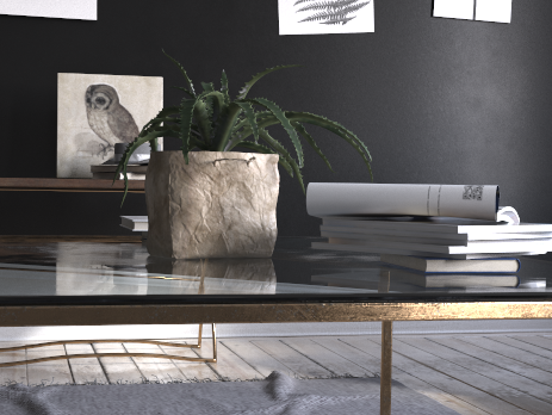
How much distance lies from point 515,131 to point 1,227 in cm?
250

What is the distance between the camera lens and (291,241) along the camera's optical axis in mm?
2560

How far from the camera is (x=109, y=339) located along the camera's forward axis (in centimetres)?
442

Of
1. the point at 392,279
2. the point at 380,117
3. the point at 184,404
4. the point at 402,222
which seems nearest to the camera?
the point at 392,279

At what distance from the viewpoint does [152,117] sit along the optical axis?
4.49 meters

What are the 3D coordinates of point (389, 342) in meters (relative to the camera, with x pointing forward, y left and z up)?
(2.85, -0.31, -0.37)

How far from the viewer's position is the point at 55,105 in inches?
185

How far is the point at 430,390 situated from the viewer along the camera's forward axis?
366cm

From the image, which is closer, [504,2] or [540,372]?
[540,372]

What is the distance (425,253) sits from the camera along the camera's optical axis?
5.56ft

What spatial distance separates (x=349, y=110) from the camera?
501 cm

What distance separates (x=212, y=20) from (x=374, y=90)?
0.84 metres

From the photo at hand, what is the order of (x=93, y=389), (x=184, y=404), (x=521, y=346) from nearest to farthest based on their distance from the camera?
(x=184, y=404)
(x=93, y=389)
(x=521, y=346)

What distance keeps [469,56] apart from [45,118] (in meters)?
2.04

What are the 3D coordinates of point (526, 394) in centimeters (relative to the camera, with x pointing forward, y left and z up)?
(362, -86, -64)

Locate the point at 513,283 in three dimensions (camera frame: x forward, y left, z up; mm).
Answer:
(1518, -341, -109)

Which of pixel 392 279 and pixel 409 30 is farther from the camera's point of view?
pixel 409 30

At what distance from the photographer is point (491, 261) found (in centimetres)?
168

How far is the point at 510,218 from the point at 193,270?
56 centimetres

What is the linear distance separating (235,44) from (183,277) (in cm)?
346

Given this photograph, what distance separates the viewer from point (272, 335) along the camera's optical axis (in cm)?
490

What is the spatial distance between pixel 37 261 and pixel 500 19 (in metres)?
3.84

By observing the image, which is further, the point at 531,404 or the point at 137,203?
the point at 137,203
